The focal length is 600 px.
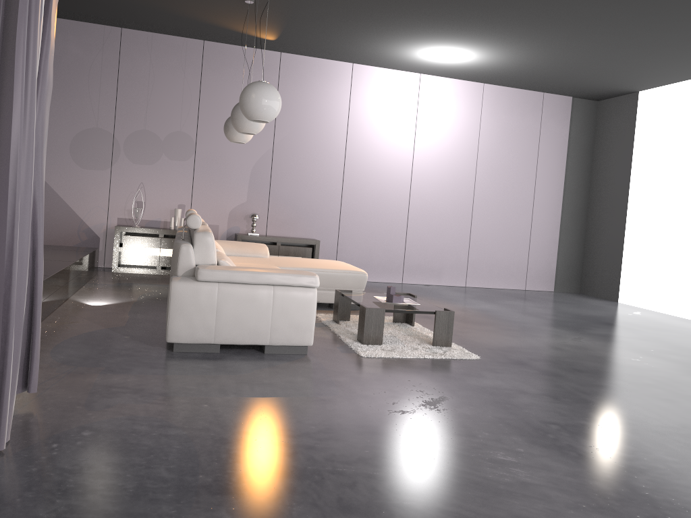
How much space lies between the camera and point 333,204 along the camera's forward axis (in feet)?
27.0

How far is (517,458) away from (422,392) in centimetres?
87

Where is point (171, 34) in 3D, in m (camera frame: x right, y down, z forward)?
(-2.19, -2.46, 7.55)

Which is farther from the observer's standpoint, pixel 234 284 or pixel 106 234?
pixel 106 234

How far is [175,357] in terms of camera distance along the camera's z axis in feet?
11.8

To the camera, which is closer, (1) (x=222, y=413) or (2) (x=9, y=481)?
(2) (x=9, y=481)

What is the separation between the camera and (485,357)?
430 cm

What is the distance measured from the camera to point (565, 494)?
217cm

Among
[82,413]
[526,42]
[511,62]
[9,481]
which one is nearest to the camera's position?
[9,481]

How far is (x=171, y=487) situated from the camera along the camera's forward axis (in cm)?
197

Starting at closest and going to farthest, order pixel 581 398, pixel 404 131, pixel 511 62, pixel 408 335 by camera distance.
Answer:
pixel 581 398, pixel 408 335, pixel 511 62, pixel 404 131

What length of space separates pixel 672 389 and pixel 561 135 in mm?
5953

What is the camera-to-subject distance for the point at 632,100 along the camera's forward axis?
28.1 feet

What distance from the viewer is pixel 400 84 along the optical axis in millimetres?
8402

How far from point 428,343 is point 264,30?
437 cm

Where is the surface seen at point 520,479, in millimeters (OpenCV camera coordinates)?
(666, 951, 2274)

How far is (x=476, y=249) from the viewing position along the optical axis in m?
8.84

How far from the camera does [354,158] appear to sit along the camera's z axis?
8284 millimetres

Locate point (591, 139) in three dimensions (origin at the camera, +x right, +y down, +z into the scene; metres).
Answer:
(3.82, -1.40, 9.28)

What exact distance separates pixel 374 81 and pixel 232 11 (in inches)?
98.0

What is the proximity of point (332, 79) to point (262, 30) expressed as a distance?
140 cm

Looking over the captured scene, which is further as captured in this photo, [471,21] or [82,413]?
[471,21]

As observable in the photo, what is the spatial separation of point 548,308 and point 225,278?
478cm
